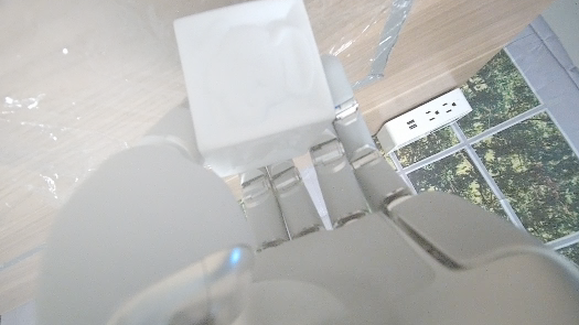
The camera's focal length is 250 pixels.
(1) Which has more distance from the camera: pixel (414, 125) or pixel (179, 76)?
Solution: Pixel (414, 125).
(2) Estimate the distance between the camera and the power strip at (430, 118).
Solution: Approximately 44.2 cm.
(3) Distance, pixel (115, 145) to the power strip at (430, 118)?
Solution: Approximately 46.2 cm.
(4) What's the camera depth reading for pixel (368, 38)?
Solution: Approximately 19.4 cm.
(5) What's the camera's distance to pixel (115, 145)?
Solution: Approximately 17.2 cm.
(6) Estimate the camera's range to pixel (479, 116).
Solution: Approximately 49.7 cm.
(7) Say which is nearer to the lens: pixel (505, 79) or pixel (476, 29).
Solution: Pixel (476, 29).
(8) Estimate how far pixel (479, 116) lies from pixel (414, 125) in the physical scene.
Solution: Approximately 15.8 cm.
